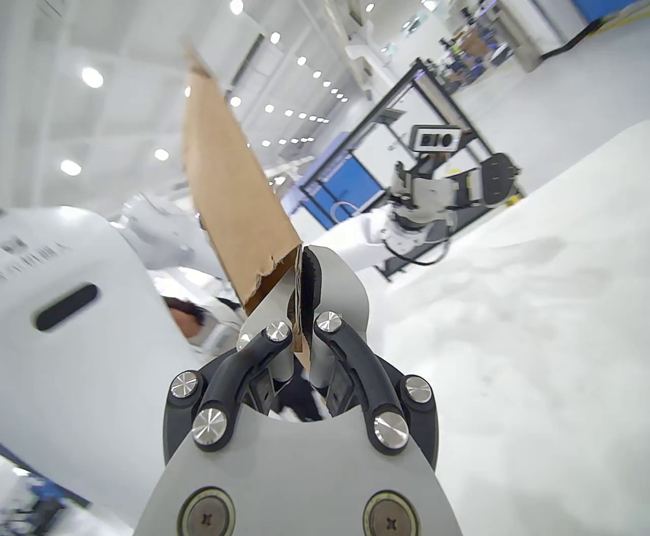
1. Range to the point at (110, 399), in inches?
~9.9 inches
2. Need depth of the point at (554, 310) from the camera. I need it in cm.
~26.9 centimetres
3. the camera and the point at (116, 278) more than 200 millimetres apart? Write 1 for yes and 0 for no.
1
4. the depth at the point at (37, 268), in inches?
~9.3 inches
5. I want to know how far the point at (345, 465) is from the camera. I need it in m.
~0.050 metres
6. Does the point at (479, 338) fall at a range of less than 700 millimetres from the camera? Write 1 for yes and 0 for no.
1
